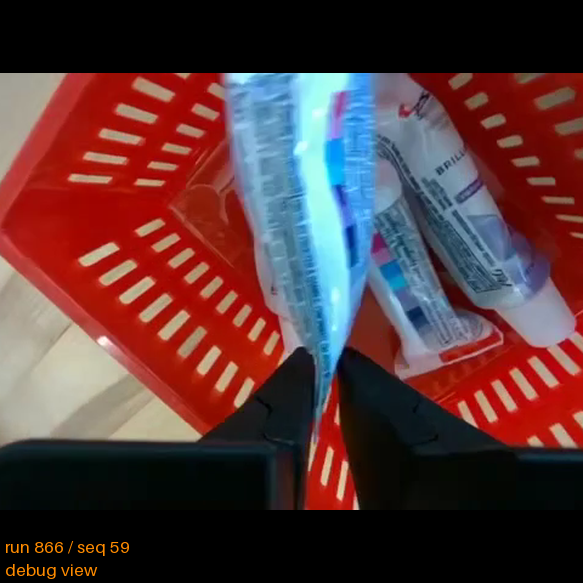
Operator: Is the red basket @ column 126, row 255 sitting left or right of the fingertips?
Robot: Left
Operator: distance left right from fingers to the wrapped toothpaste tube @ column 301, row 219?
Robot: 0.7 cm to the left
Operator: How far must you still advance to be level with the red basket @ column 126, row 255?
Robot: ~1.4 cm
